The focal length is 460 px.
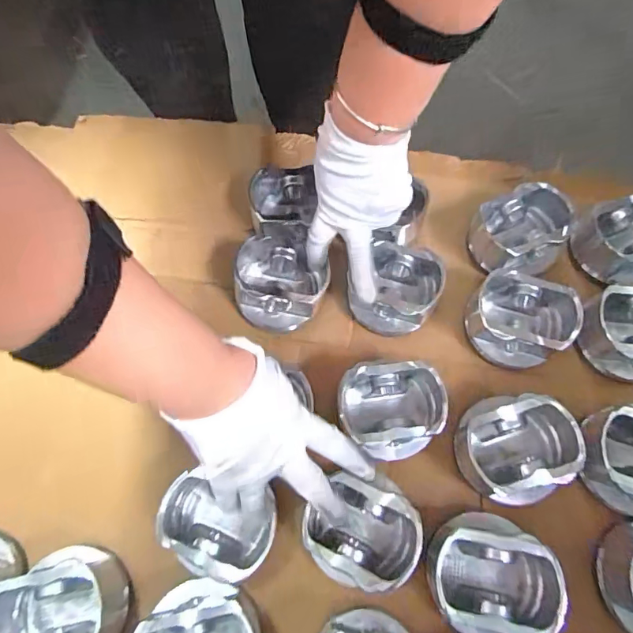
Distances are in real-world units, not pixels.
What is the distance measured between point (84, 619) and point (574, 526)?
454mm

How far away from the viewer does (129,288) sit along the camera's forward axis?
9.05 inches

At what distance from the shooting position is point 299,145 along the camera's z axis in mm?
593

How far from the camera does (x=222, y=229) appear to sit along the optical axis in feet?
1.77

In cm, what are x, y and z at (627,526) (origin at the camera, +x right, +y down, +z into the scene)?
(27.8, 18.8, 41.2)

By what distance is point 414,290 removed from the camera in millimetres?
502

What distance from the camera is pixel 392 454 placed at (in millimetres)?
427

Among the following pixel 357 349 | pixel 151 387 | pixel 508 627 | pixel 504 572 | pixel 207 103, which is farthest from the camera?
pixel 207 103

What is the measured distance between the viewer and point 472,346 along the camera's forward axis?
477 mm

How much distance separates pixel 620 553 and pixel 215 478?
0.37 m

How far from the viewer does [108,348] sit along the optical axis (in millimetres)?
228

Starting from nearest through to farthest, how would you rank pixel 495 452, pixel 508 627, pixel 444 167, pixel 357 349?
pixel 508 627 → pixel 495 452 → pixel 357 349 → pixel 444 167

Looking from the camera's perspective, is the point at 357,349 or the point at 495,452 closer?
the point at 495,452

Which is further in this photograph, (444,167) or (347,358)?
(444,167)

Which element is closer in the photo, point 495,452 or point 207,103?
point 495,452

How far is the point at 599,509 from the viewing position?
434mm

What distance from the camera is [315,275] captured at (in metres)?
0.50

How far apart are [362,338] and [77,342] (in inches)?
12.59

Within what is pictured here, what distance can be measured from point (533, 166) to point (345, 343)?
0.33 meters

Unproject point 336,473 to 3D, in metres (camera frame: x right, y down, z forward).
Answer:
(0.017, 0.131, 0.381)

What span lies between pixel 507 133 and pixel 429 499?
44.1 centimetres

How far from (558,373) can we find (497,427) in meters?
0.11

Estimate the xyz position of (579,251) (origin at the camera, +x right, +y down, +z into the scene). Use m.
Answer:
(0.290, -0.072, 0.507)
